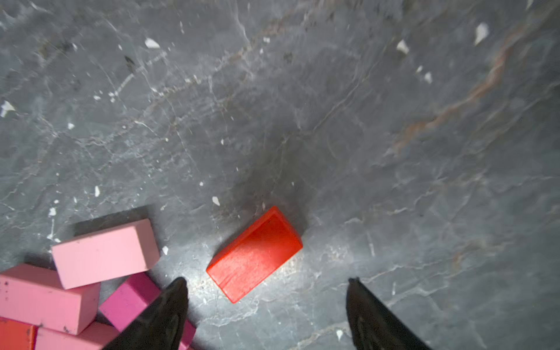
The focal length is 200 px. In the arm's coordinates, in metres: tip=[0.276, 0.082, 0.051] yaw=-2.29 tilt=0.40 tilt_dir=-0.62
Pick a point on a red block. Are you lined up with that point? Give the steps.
Red block: at (269, 242)
Going straight down, the gripper lands at: (272, 260)
Offset right in the picture ≈ -0.002 m
Offset up in the picture ≈ 0.011 m
Picture right, in the arm's axes = (cos(yaw), sin(yaw)) = (cos(-2.29), sin(-2.29)) = (-0.659, -0.752)
Picture up, in the arm's axes = (-sin(yaw), cos(yaw)) = (0.752, -0.659)
Move = offset right × picture right + offset up × picture up = -0.002 × (-0.659, -0.752) + 0.011 × (0.752, -0.659) = (0.010, -0.006) m
Target = tip + move = (0.276, 0.082) + (0.010, -0.006) = (0.286, 0.076) m
Length of the move = √(0.010² + (-0.006)²) = 0.012 m
Lined up (within 0.02 m)? 0.012 < 0.02, so yes
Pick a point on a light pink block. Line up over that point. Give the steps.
Light pink block: at (117, 252)
Going straight down, the gripper lands at: (272, 260)
Offset right in the picture ≈ -0.101 m
Offset up in the picture ≈ 0.002 m
Picture right, in the arm's axes = (cos(yaw), sin(yaw)) = (cos(-2.29), sin(-2.29)) = (-0.659, -0.752)
Picture up, in the arm's axes = (-sin(yaw), cos(yaw)) = (0.752, -0.659)
Move = offset right × picture right + offset up × picture up = -0.101 × (-0.659, -0.752) + 0.002 × (0.752, -0.659) = (0.068, 0.075) m
Target = tip + move = (0.276, 0.082) + (0.068, 0.075) = (0.344, 0.157) m
Length of the move = √(0.068² + 0.075²) = 0.101 m
Lined up to begin with (within 0.02 m)? 0.101 ≥ 0.02, so no
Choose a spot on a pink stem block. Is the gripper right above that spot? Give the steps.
Pink stem block: at (133, 297)
Going straight down, the gripper lands at: (272, 260)
Offset right in the picture ≈ -0.092 m
Offset up in the picture ≈ -0.027 m
Picture right, in the arm's axes = (cos(yaw), sin(yaw)) = (cos(-2.29), sin(-2.29)) = (-0.659, -0.752)
Picture up, in the arm's axes = (-sin(yaw), cos(yaw)) = (0.752, -0.659)
Move = offset right × picture right + offset up × picture up = -0.092 × (-0.659, -0.752) + (-0.027) × (0.752, -0.659) = (0.040, 0.087) m
Target = tip + move = (0.276, 0.082) + (0.040, 0.087) = (0.316, 0.169) m
Length of the move = √(0.040² + 0.087²) = 0.096 m
Lined up (within 0.02 m)? 0.096 ≥ 0.02, so no
